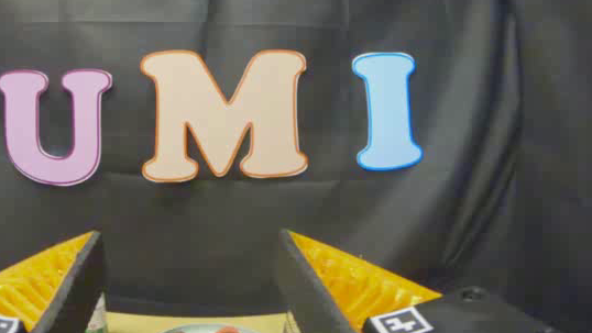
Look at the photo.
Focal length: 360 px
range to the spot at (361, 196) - 82 centimetres
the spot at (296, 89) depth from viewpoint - 77 centimetres
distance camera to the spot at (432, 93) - 86 centimetres
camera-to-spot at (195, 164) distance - 73 centimetres
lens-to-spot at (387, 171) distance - 83 centimetres
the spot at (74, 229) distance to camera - 69 centimetres
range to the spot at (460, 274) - 91 centimetres
